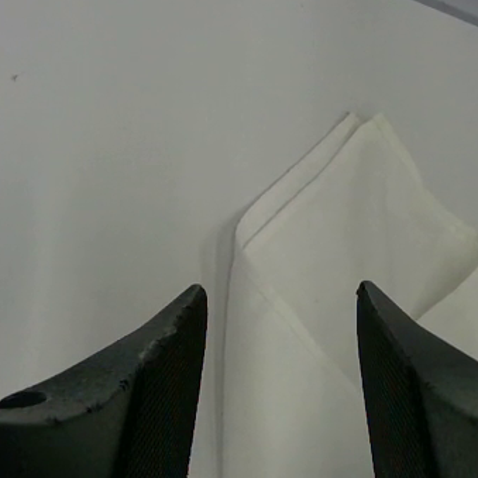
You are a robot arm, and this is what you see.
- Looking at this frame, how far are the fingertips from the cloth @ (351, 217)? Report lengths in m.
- Approximately 0.298 meters.
